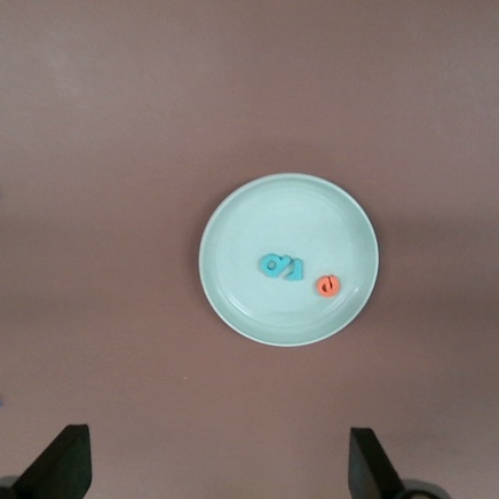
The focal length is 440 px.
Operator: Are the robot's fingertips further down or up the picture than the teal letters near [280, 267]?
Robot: down
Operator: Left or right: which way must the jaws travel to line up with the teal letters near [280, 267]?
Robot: right
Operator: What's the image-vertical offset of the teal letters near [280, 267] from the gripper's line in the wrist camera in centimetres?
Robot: 3 up
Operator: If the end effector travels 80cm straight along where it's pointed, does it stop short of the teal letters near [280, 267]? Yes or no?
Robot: no
